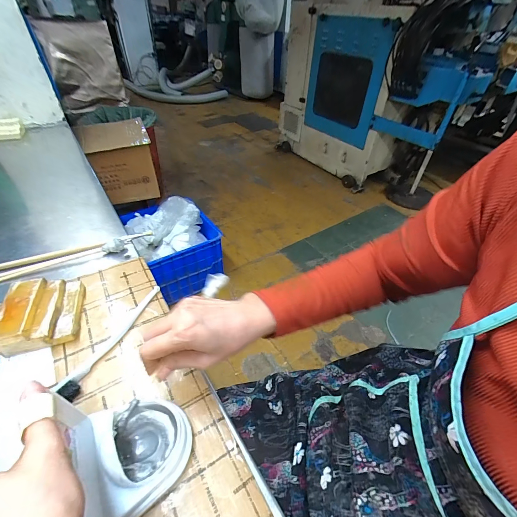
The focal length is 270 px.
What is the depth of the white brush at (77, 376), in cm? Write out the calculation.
Opposite edges: (52, 392), (159, 287)
Real size parallel to the image plane ≈ 19.5 cm
Apparent size = √((159 − 52)² + (392 − 287)²) = 150 px
Depth = focal length × real size ÷ apparent size = 270 × 19.5 ÷ 150 = 35.1 cm
